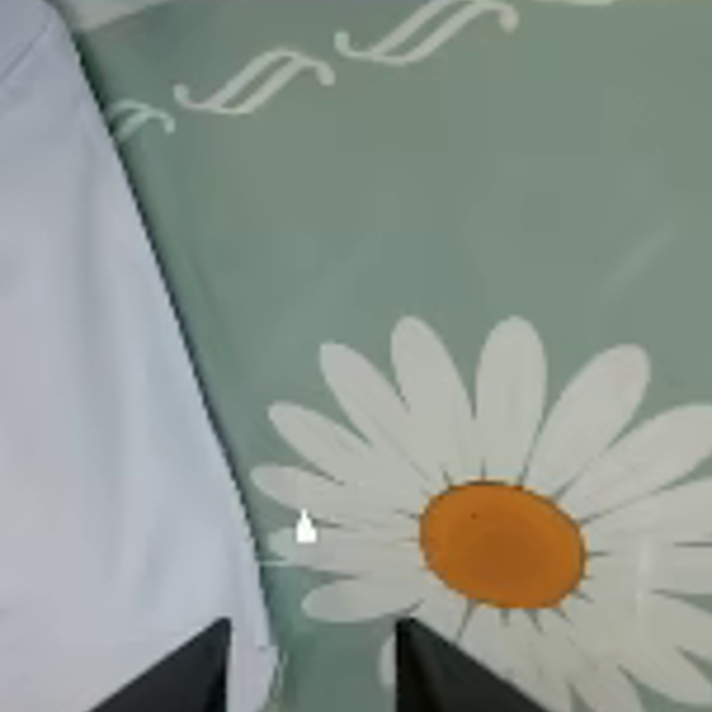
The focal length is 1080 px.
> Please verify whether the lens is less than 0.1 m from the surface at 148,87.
no
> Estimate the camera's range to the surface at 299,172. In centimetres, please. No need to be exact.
about 22 cm
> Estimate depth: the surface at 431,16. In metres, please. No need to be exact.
about 0.20 m
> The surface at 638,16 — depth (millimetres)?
about 188 mm
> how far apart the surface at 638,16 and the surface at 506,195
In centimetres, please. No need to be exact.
about 4 cm
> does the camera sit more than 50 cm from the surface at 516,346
no
